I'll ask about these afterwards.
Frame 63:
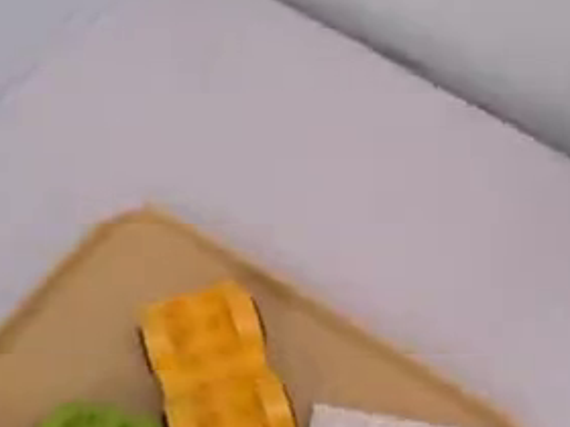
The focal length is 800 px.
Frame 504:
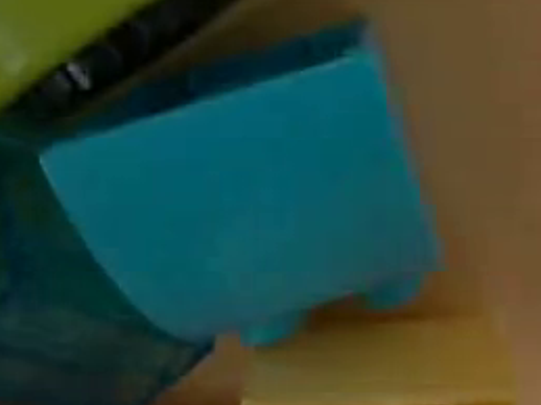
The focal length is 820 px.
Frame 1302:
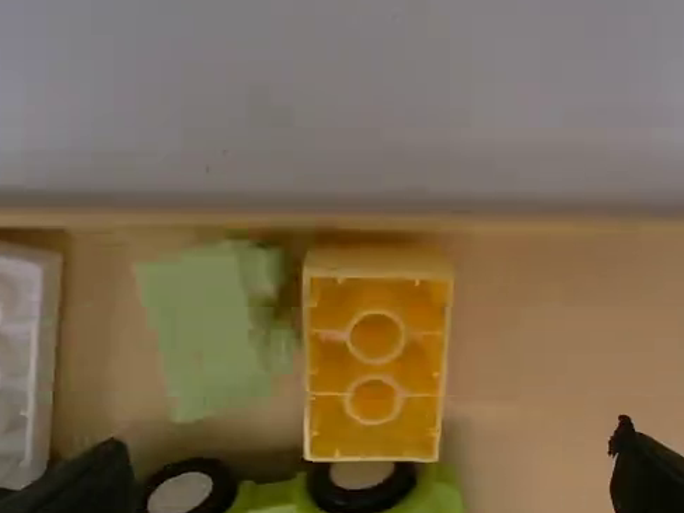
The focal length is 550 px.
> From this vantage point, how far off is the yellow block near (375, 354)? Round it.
approximately 12 cm
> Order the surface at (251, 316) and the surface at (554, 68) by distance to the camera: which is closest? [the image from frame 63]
the surface at (251, 316)
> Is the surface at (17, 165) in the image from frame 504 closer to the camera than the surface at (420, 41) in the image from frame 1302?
yes
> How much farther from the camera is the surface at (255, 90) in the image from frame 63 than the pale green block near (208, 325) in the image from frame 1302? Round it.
39 cm
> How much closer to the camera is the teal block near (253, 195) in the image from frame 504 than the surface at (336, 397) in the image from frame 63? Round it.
31 cm
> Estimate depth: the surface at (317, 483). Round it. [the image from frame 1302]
approximately 14 cm
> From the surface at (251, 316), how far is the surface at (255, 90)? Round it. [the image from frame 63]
approximately 18 cm
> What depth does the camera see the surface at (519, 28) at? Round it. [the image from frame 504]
approximately 10 cm
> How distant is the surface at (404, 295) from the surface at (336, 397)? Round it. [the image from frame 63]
approximately 7 cm
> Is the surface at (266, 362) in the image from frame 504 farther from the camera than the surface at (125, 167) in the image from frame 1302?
no
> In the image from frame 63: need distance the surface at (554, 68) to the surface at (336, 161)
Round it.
approximately 14 cm
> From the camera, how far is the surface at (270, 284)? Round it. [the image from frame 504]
approximately 9 cm
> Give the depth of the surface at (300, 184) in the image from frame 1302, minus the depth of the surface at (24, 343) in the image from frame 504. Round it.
5 cm
